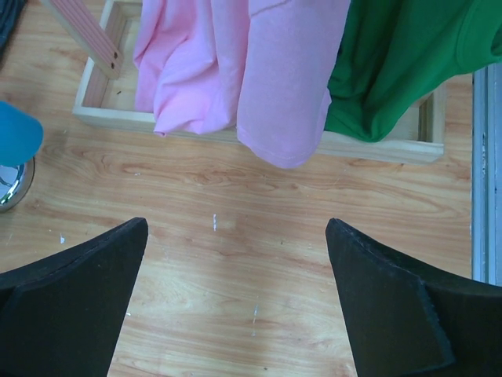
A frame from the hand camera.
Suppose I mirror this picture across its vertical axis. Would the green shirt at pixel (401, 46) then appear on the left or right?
left
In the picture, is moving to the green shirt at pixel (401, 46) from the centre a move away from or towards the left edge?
away from
